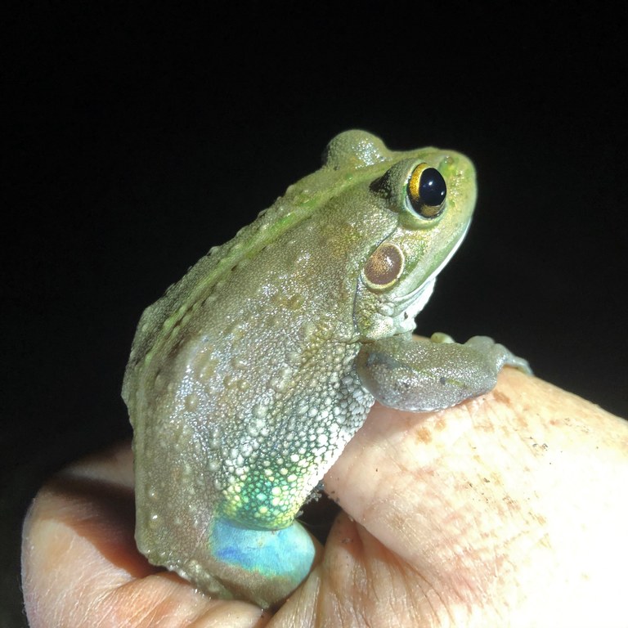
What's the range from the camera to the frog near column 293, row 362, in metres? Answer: 0.10 m
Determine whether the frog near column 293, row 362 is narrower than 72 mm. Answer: yes
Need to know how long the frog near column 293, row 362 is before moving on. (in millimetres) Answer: 70 mm
